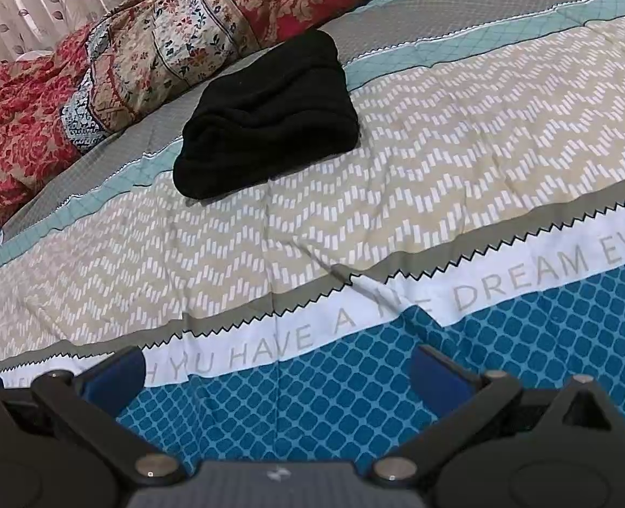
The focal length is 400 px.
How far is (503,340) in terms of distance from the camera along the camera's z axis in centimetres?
20.5

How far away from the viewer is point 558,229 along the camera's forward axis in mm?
231

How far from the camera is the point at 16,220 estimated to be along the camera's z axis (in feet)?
2.325

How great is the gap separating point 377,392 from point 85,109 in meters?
0.771

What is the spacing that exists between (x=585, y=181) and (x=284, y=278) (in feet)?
0.796

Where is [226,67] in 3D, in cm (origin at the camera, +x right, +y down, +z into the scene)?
(-15.8, -35.7, 70.5)

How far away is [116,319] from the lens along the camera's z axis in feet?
1.186

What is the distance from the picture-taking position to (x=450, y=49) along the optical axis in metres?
0.444

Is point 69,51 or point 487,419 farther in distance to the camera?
point 69,51

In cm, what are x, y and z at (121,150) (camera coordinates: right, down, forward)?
(-33.5, -18.5, 64.6)

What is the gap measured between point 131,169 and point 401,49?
0.440m

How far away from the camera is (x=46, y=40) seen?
107.4cm

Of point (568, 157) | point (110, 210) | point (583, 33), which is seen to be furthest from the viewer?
point (110, 210)

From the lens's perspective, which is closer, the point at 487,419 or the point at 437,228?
the point at 487,419

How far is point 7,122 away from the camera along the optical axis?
0.836 meters

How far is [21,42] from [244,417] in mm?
1562

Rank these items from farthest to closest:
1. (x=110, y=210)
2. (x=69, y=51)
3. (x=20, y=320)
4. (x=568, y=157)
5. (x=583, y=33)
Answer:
(x=69, y=51), (x=110, y=210), (x=20, y=320), (x=583, y=33), (x=568, y=157)

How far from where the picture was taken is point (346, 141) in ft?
1.248

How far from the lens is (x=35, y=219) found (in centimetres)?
66.6

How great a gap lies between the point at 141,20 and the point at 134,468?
1.037 m

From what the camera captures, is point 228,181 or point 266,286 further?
point 228,181

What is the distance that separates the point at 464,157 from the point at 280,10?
52.3cm

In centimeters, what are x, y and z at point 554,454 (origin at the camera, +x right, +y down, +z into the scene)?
(4.2, 3.3, 5.4)
